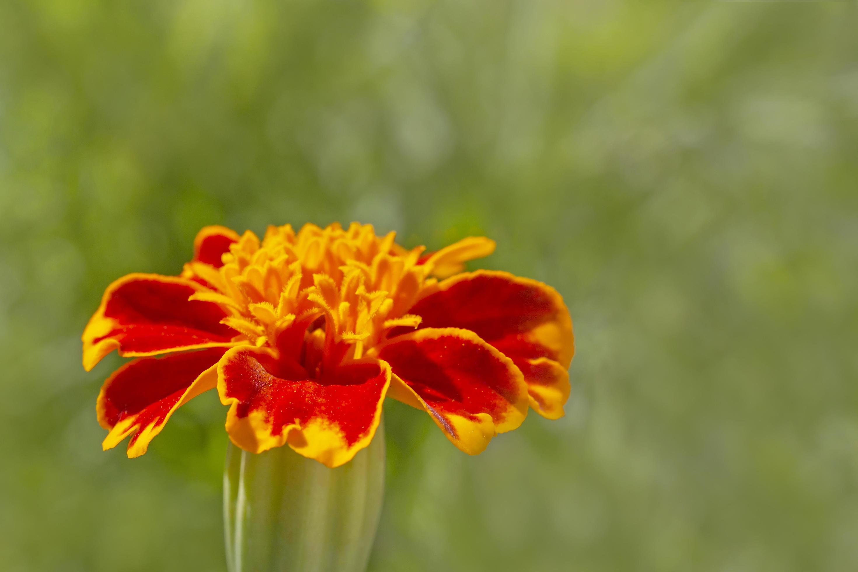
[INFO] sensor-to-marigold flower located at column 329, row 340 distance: 7.6 centimeters.
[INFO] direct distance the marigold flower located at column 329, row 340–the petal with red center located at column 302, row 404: 0.9 centimeters.
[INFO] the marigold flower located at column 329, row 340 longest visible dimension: 4.2 centimeters.
